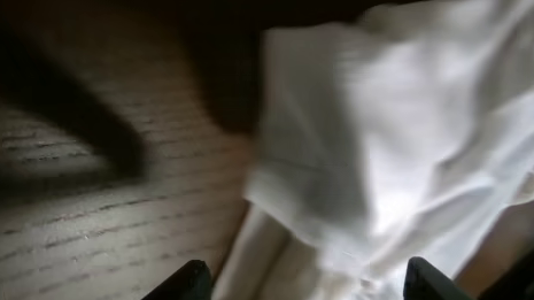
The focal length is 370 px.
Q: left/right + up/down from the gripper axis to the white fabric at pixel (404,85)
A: 1.2 in to the right / 1.6 in up
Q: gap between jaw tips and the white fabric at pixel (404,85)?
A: 2.3 in
